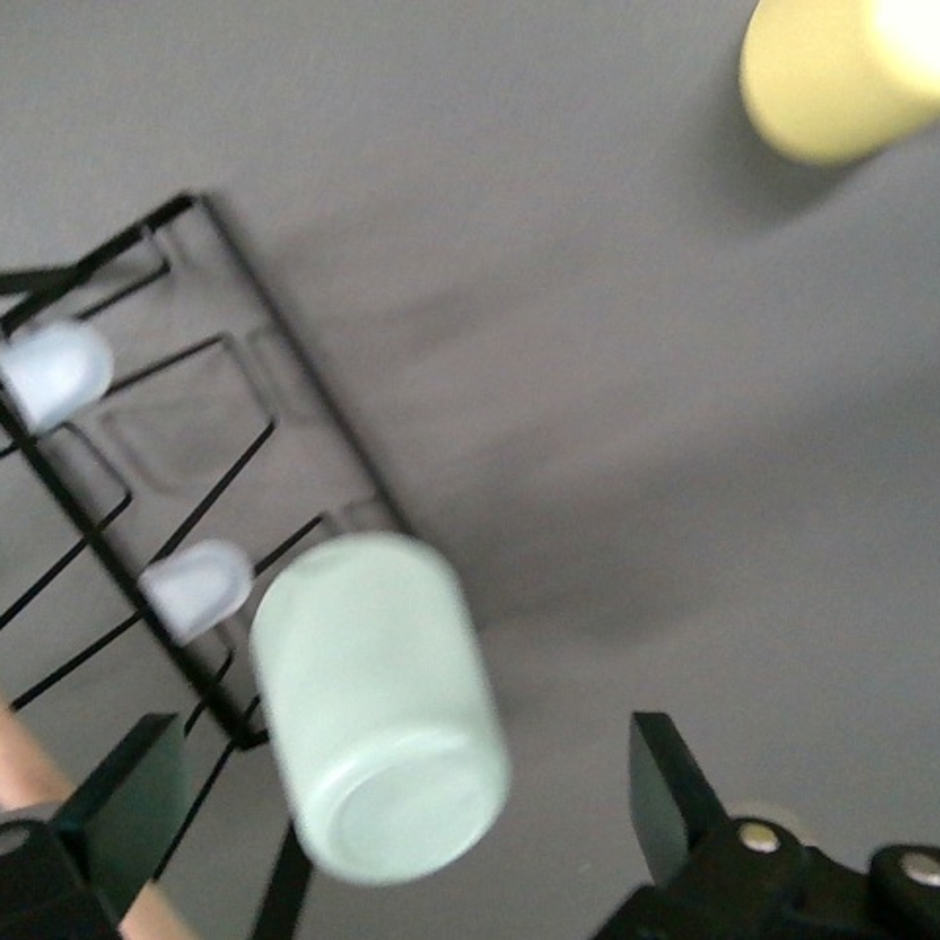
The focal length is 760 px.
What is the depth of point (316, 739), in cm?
18.8
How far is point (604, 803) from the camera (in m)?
0.388
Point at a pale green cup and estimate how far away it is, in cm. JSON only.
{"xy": [378, 707], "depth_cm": 18.5}
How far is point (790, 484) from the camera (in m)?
0.335
